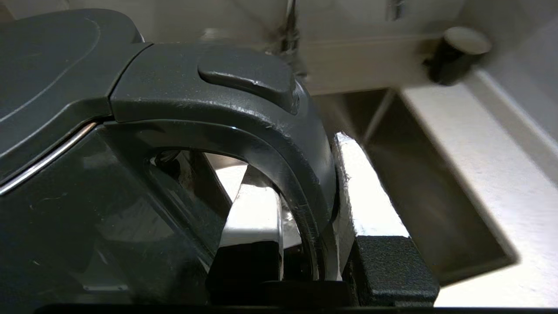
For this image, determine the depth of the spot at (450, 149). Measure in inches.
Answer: 20.8 inches
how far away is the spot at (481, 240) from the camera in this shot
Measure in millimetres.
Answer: 477 millimetres
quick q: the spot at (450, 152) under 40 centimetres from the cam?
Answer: no
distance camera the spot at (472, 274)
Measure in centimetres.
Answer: 41.9 centimetres
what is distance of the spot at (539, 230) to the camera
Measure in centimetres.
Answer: 44.8 centimetres
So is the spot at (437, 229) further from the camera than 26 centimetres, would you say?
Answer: yes
